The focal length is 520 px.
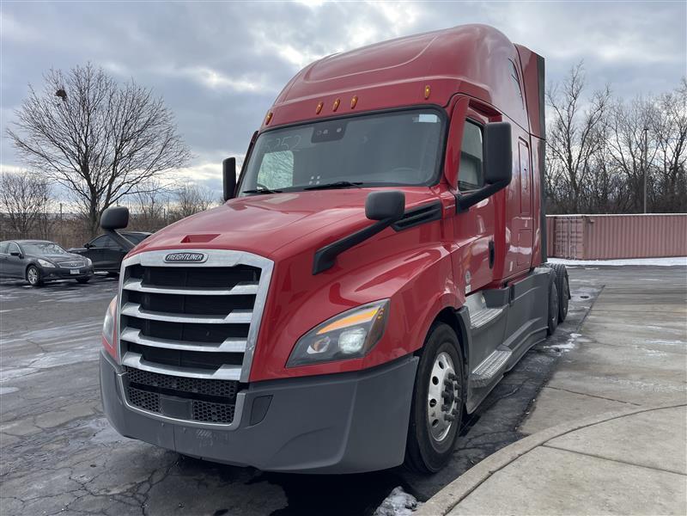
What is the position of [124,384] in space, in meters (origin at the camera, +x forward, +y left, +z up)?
(3.18, 1.33, -0.77)

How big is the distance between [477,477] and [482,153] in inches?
102

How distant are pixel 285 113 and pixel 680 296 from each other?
1112 centimetres

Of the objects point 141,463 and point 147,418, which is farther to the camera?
point 141,463

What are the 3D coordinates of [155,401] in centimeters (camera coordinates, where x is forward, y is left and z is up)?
(306, 110, -84)

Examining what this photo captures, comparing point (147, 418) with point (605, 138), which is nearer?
point (147, 418)

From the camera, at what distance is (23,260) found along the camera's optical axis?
57.6 feet

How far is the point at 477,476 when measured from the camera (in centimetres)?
310

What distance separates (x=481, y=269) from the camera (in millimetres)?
4516

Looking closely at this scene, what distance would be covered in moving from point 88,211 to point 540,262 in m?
30.7

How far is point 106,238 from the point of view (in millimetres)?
20328

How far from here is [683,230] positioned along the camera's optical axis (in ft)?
89.9

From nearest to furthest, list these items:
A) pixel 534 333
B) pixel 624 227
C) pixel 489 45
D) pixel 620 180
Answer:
pixel 489 45 → pixel 534 333 → pixel 624 227 → pixel 620 180

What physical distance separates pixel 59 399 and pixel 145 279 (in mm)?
3062

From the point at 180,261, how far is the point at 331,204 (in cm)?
108

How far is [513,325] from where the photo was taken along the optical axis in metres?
5.64

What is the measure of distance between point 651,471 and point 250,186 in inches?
142

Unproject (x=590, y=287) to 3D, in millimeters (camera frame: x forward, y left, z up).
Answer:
(14617, -6886, -826)

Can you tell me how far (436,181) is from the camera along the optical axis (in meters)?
3.90

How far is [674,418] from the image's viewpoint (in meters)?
4.02

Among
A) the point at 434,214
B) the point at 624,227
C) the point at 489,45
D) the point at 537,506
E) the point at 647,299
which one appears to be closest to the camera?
the point at 537,506

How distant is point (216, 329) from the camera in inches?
114

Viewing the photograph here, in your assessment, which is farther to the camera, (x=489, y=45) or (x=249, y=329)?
(x=489, y=45)
